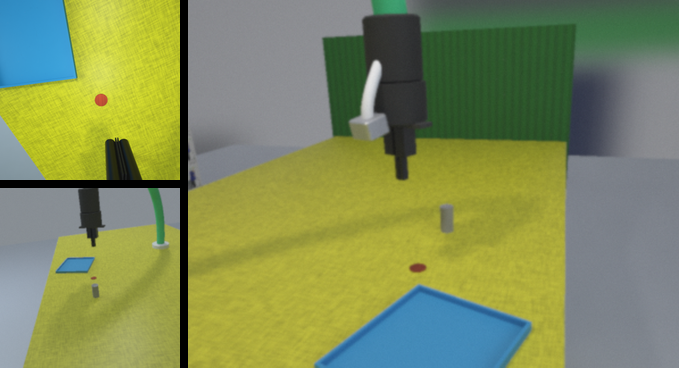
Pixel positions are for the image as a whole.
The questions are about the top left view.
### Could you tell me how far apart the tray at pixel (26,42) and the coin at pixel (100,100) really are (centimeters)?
17.0

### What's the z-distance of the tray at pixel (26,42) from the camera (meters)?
0.203

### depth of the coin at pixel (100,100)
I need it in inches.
8.3

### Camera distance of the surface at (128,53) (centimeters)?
18.9

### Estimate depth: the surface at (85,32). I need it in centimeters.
19.1

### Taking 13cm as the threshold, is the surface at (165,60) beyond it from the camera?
yes

